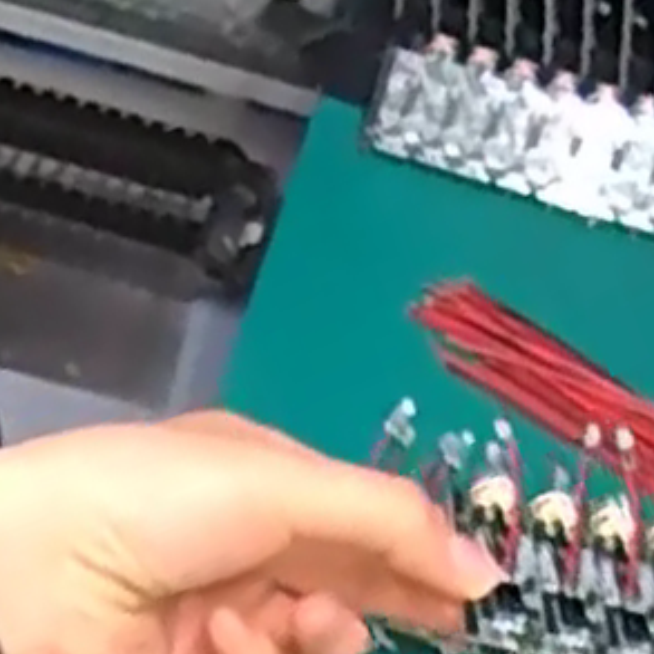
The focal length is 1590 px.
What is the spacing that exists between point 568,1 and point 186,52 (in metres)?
0.55

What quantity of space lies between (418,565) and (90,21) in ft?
2.79

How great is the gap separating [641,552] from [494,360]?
146 mm

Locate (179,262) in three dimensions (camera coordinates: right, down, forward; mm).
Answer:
(-95, -42, 1025)

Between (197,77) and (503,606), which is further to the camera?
(197,77)

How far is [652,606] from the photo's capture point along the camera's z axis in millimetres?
370

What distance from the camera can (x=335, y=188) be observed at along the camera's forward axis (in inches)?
23.23

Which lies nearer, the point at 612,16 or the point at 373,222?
the point at 373,222

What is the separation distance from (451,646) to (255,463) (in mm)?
112

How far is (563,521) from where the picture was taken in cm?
37.4

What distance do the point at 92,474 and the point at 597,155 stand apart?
1.084 ft

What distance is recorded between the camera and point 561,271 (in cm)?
58.5

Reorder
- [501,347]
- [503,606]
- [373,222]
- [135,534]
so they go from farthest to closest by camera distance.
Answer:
1. [373,222]
2. [501,347]
3. [503,606]
4. [135,534]

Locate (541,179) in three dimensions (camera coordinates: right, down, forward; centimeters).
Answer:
(8.0, -5.5, 59.9)

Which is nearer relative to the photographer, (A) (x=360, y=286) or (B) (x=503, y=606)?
(B) (x=503, y=606)

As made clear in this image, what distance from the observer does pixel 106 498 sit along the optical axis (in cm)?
31.5

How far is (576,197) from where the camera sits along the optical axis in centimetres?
59.9

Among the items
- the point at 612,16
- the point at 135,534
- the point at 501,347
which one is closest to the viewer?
the point at 135,534

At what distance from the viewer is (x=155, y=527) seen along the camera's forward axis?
1.045 feet

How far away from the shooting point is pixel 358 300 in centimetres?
54.7

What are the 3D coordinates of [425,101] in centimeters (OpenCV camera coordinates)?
(3.7, -8.4, 59.9)

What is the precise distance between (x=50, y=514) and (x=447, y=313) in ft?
0.79

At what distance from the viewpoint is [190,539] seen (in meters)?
0.32
